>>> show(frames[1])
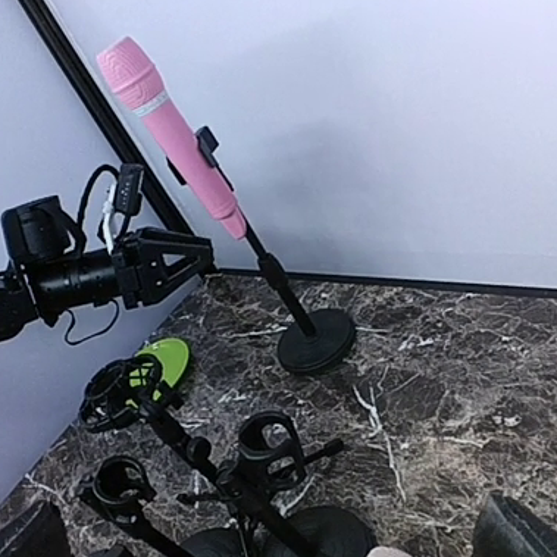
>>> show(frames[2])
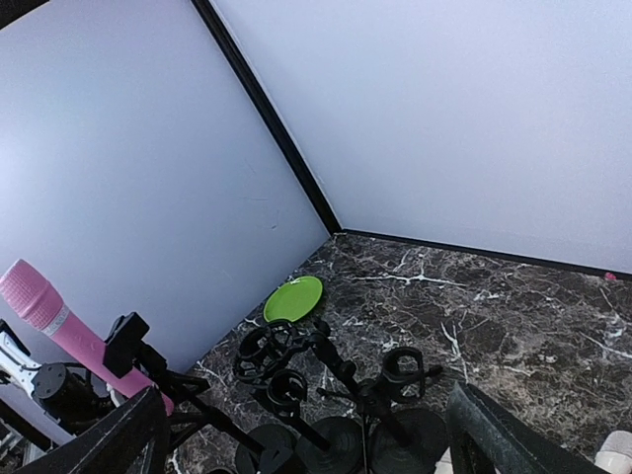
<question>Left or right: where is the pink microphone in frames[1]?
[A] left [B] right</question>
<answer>[A] left</answer>
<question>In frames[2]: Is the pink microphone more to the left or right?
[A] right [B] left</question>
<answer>[B] left</answer>
